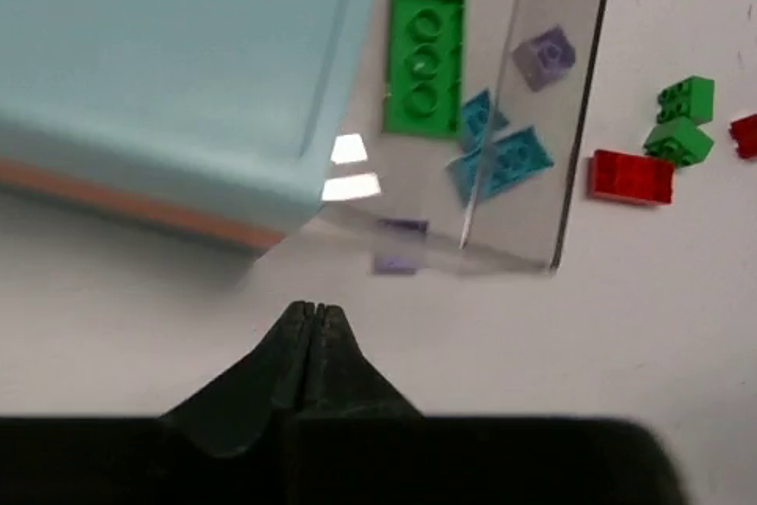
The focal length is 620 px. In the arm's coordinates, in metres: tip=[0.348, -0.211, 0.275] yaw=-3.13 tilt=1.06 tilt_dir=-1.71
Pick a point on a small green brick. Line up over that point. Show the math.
Small green brick: pixel (679, 141)
Going straight down, the gripper lands at: (235, 334)
Offset right in the image ≈ 0.309 m
Offset up in the image ≈ 0.137 m
Image right, in the arm's axes = (cos(yaw), sin(yaw)) = (cos(-3.13), sin(-3.13)) = (-1.000, -0.012)
Image up, in the arm's axes = (-sin(yaw), cos(yaw)) = (0.012, -1.000)
Move = offset right · image right + offset up · image up = 0.309 · (-1.000, -0.012) + 0.137 · (0.012, -1.000) = (-0.307, -0.141) m
Goal = tip + move = (0.348, -0.211) + (-0.307, -0.141) = (0.041, -0.352) m
Distance to move = √((-0.307)² + (-0.141)²) = 0.338 m
Lined up before moving (within 0.02 m)? 0.338 ≥ 0.02, so no
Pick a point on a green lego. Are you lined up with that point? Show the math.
Green lego: pixel (428, 14)
Going straight down, the gripper lands at: (235, 334)
Offset right in the image ≈ 0.062 m
Offset up in the image ≈ 0.128 m
Image right, in the arm's axes = (cos(yaw), sin(yaw)) = (cos(-3.13), sin(-3.13)) = (-1.000, -0.012)
Image up, in the arm's axes = (-sin(yaw), cos(yaw)) = (0.012, -1.000)
Move = offset right · image right + offset up · image up = 0.062 · (-1.000, -0.012) + 0.128 · (0.012, -1.000) = (-0.060, -0.129) m
Goal = tip + move = (0.348, -0.211) + (-0.060, -0.129) = (0.288, -0.340) m
Distance to move = √((-0.060)² + (-0.129)²) = 0.142 m
Lined up (within 0.02 m)? 0.142 ≥ 0.02, so no
